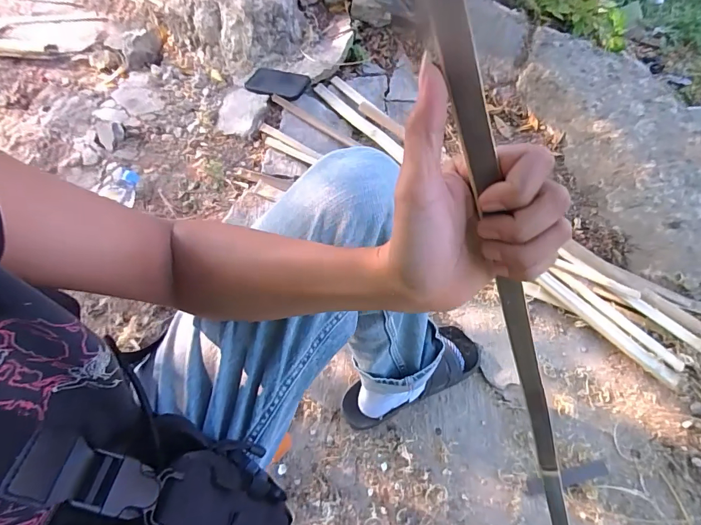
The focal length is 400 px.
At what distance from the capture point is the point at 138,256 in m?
0.318

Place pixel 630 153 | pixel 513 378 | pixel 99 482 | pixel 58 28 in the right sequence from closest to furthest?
pixel 99 482 → pixel 513 378 → pixel 630 153 → pixel 58 28

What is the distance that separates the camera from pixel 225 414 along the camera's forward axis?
1.282 feet

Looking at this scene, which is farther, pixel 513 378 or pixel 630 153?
pixel 630 153

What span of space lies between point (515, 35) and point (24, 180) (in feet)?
3.798

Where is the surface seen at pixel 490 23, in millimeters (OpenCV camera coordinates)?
(387, -654, 1061)

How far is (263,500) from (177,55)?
1258 mm

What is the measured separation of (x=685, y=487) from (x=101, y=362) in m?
0.897

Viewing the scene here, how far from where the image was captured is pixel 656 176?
84.1cm

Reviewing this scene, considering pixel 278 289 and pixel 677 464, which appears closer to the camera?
pixel 278 289

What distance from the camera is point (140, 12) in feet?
4.490

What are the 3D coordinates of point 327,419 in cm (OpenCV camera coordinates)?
(-3.9, 29.0, 74.2)

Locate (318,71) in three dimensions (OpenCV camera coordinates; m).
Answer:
(-0.077, -0.482, 1.017)

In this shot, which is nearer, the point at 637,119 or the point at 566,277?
the point at 566,277

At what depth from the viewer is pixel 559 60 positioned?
3.299 feet

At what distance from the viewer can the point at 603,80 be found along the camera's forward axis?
37.65 inches

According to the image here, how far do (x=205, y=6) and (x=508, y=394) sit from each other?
4.122 ft

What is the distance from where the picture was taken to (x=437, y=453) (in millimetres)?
709

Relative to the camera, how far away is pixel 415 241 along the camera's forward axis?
20.7cm

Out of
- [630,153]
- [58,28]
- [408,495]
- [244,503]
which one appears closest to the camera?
[244,503]

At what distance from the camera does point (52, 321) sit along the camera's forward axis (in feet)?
0.882

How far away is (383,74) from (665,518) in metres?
1.126

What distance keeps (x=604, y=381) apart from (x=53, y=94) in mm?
1625
